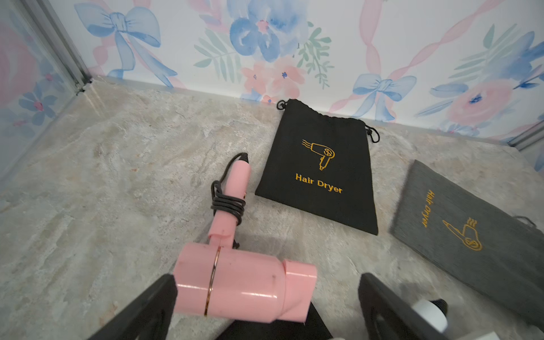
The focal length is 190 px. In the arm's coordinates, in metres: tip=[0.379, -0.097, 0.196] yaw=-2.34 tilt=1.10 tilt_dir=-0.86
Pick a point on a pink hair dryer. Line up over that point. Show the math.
Pink hair dryer: pixel (231, 284)
Spot straight below the gripper: (247, 300)
Error right in the picture ≈ -0.017 m
Error up in the picture ≈ 0.012 m
Picture right, in the arm's axes = (cos(yaw), sin(yaw)) = (cos(-2.34), sin(-2.34)) = (-0.696, -0.718)
Picture up, in the arm's axes = (-sin(yaw), cos(yaw)) = (0.718, -0.696)
Move = error right * picture right + error up * picture up = -0.017 * (-0.696, -0.718) + 0.012 * (0.718, -0.696) = (0.020, 0.004) m
Target = tip + move = (0.379, -0.097) + (0.020, 0.004) = (0.399, -0.093) m
Distance to move = sqrt(0.020^2 + 0.004^2) = 0.02040 m
Lined up before the move (within 0.02 m)? 0.02040 >= 0.02, so no
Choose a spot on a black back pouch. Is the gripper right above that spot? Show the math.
Black back pouch: pixel (316, 177)
Spot straight below the gripper: (247, 300)
Error right in the picture ≈ 0.123 m
Error up in the picture ≈ 0.187 m
Picture right, in the arm's axes = (cos(yaw), sin(yaw)) = (cos(-2.34), sin(-2.34)) = (-0.696, -0.718)
Picture up, in the arm's axes = (-sin(yaw), cos(yaw)) = (0.718, -0.696)
Move = error right * picture right + error up * picture up = 0.123 * (-0.696, -0.718) + 0.187 * (0.718, -0.696) = (0.049, -0.218) m
Target = tip + move = (0.379, -0.097) + (0.049, -0.218) = (0.428, -0.315) m
Distance to move = sqrt(0.049^2 + (-0.218)^2) = 0.223 m
Lined up (within 0.02 m)? 0.223 >= 0.02, so no
